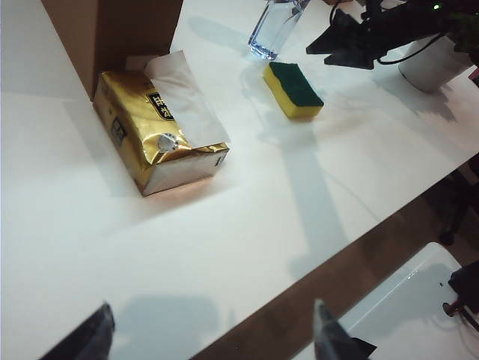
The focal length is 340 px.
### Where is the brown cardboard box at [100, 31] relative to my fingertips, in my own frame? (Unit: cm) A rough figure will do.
14 centimeters left; 4 centimeters up; 31 centimeters forward

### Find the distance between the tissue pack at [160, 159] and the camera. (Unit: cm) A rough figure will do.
about 34 centimeters

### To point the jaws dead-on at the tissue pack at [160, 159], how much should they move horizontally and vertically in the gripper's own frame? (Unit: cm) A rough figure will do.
8 centimeters left; 7 centimeters down

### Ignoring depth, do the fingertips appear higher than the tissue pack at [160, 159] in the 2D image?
no

